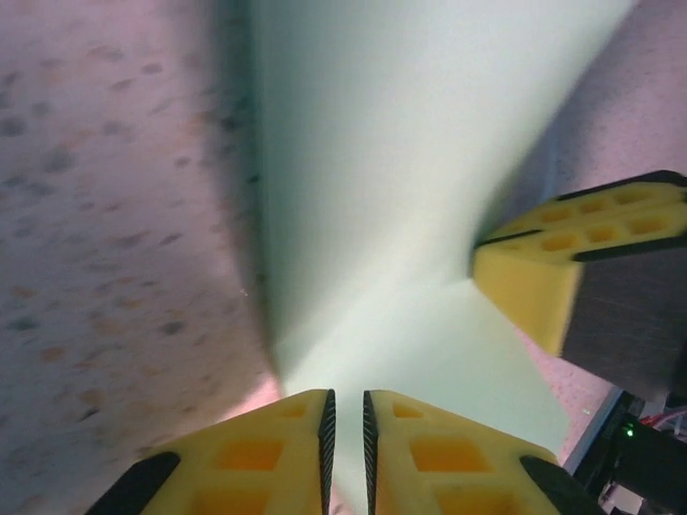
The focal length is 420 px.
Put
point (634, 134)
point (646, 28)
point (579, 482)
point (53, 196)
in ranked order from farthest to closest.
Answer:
point (579, 482)
point (634, 134)
point (646, 28)
point (53, 196)

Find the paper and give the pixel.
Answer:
(396, 162)

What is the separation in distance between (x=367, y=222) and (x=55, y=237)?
69mm

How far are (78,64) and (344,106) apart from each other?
53 mm

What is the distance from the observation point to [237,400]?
0.096 metres

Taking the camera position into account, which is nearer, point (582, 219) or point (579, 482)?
point (582, 219)

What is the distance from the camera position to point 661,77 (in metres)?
0.255

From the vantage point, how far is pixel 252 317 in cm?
9.3

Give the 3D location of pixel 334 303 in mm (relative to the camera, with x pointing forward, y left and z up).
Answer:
(108, 2, -12)

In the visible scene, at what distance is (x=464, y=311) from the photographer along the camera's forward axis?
6.16 inches

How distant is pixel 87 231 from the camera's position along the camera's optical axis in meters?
0.067

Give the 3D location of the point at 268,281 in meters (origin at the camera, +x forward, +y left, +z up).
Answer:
(0.094, 0.017, -0.006)

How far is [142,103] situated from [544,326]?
0.123 meters

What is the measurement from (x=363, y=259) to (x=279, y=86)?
0.048m

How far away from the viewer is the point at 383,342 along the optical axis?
12.7 centimetres

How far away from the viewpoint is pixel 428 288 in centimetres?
13.7

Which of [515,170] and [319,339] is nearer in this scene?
[319,339]

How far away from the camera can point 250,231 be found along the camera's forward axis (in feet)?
0.288
